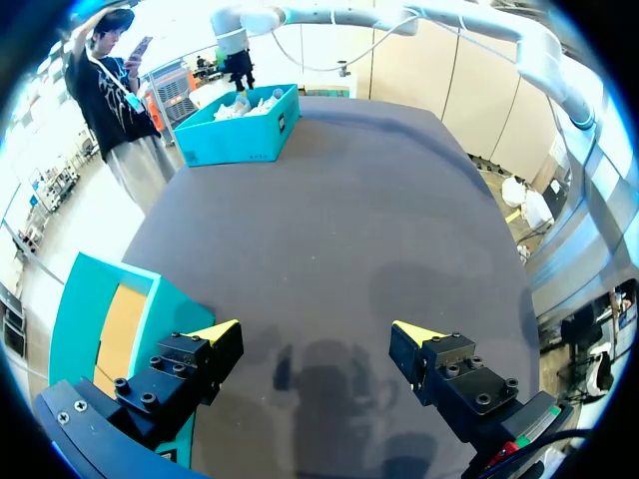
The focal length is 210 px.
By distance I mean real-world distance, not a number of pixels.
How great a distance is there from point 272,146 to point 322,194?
197mm

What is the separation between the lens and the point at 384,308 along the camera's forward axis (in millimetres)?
299

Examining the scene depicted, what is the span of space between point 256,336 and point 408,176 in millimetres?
491

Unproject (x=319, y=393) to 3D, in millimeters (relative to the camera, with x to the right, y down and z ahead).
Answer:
(3, 200, 231)

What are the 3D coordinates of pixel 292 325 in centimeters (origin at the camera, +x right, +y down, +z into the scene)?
(-3.7, 11.9, 28.9)

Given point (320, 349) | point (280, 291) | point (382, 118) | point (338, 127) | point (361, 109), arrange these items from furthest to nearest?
1. point (361, 109)
2. point (382, 118)
3. point (338, 127)
4. point (280, 291)
5. point (320, 349)

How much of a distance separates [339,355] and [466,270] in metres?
0.281

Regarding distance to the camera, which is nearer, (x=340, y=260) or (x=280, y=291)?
(x=280, y=291)

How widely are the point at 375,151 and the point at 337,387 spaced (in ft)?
1.888

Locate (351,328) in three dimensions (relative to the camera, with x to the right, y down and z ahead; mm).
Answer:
(49, 122, 284)

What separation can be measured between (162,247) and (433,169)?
0.721 meters

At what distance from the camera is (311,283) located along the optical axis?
1.071ft

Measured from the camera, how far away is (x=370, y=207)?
1.380ft

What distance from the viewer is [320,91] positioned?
171.0cm

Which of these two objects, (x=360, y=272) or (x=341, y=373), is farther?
(x=360, y=272)

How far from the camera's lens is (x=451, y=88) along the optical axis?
1344 mm

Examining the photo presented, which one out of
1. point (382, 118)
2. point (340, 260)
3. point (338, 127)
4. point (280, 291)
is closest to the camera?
point (280, 291)

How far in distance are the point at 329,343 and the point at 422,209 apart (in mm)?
335

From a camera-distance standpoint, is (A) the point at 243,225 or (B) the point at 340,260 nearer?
(B) the point at 340,260

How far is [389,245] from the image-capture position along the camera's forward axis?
14.34 inches

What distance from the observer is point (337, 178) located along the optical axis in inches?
18.72

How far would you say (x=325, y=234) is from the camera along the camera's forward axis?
1.252 ft

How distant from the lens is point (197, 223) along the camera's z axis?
1.343 feet
